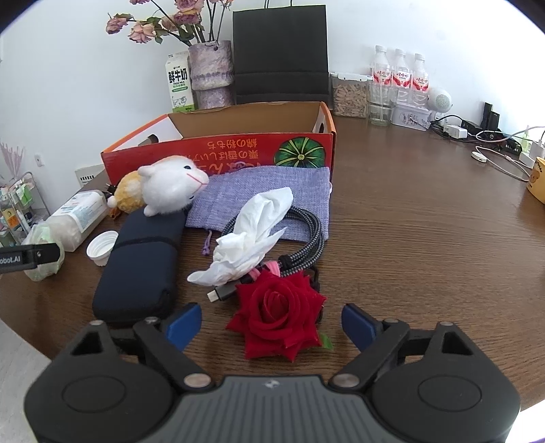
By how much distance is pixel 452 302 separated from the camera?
0.168m

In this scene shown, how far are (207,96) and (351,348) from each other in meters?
0.742

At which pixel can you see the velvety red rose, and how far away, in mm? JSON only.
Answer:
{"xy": [279, 314], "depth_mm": 143}

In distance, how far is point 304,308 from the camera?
0.144 m

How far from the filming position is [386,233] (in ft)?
0.778

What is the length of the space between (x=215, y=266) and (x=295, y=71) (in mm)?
629

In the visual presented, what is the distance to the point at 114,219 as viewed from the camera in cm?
28.8

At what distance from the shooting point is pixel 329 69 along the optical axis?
615 mm

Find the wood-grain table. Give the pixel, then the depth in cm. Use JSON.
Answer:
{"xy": [426, 239], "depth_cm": 22.8}

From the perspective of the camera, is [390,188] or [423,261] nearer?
[423,261]

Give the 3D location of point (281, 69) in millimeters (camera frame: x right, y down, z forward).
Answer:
(21, -470, 555)

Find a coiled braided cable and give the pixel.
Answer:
(307, 235)

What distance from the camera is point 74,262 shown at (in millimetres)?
229

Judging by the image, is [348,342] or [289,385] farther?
[348,342]

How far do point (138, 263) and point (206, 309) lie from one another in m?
0.068

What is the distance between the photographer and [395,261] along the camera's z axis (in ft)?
0.683

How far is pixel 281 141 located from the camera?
10.61 inches

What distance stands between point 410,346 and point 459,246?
0.667 feet

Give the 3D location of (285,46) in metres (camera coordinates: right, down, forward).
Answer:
(0.033, -0.522, 0.510)

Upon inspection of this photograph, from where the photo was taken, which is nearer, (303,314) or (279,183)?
(303,314)
